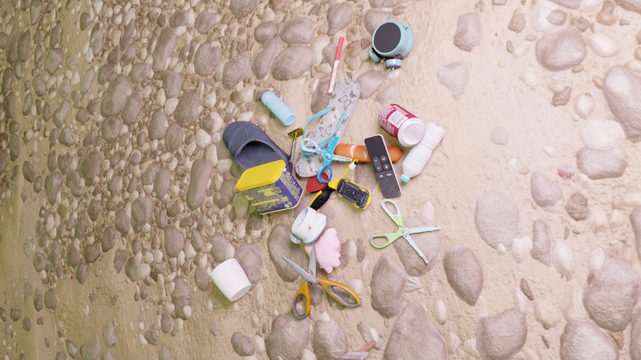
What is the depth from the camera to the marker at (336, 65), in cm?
113.0
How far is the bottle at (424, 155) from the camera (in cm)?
98.0
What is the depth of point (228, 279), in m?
1.214
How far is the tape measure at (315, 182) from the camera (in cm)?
113.6
